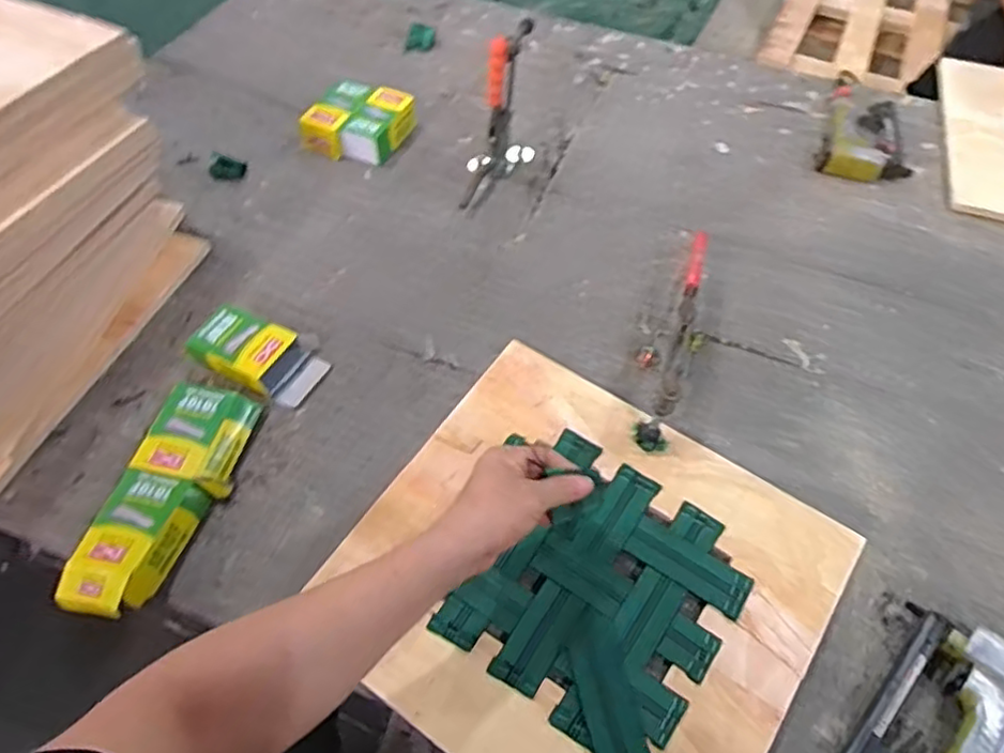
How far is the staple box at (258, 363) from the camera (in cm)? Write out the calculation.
Endpoints: (201, 324), (317, 386)
True size ≈ 15.8 cm
Size in pixels = √((317 − 201)² + (386 − 324)²) = 132 px
Focal length ≈ 680 px
Distance = focal length × true size ÷ size in pixels = 680 × 15.8 ÷ 132 = 81.4 cm
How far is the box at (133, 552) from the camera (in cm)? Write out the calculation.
Endpoints: (174, 478), (86, 614)
True size ≈ 16.0 cm
Size in pixels = √((174 − 86)² + (614 − 478)²) = 162 px
Distance = focal length × true size ÷ size in pixels = 680 × 16.0 ÷ 162 = 67.2 cm
